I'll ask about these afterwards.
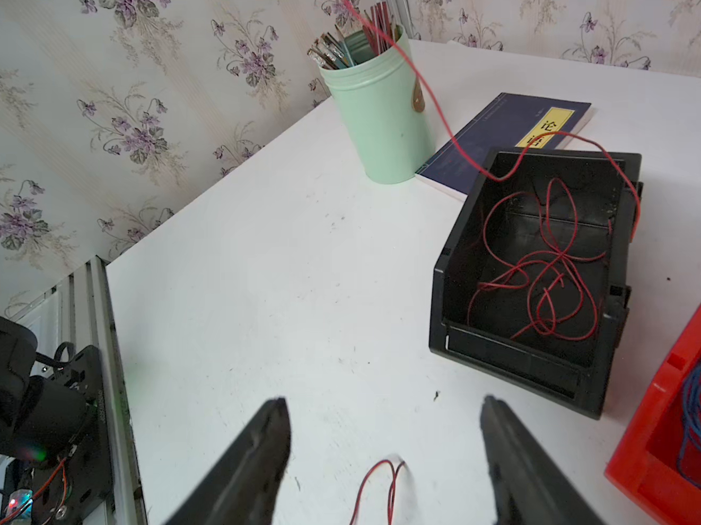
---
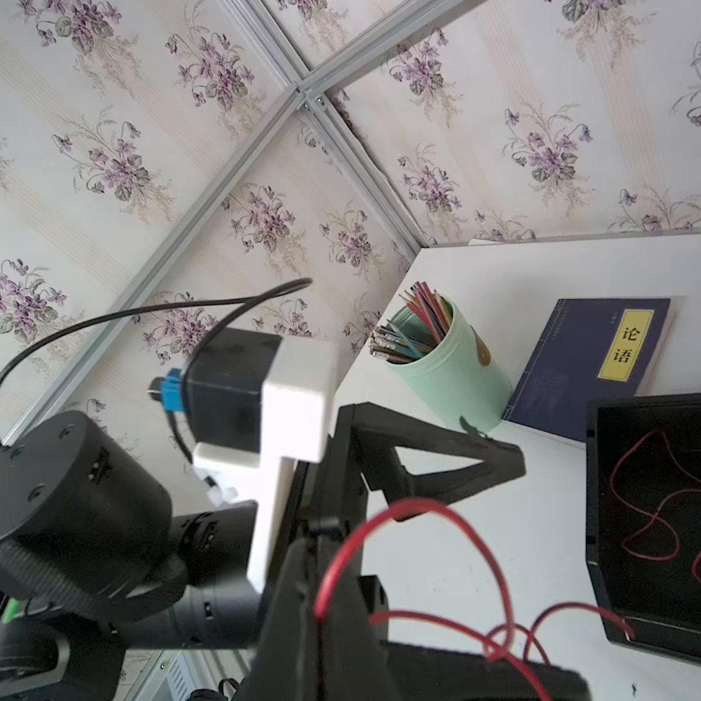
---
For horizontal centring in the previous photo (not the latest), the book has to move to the left.
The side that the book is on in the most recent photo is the right.
